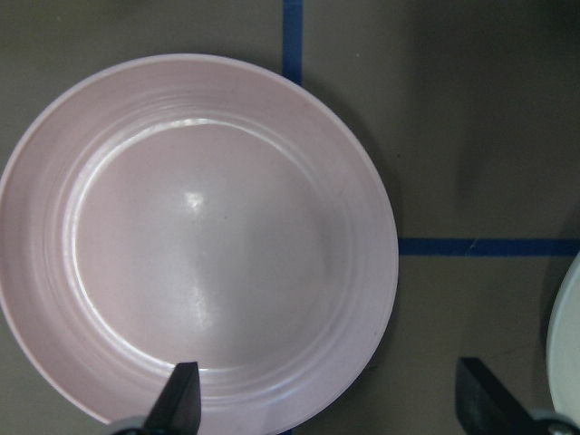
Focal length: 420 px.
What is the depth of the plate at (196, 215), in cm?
25.5
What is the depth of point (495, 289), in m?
0.263
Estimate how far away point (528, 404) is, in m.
0.280
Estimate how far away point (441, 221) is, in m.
0.254
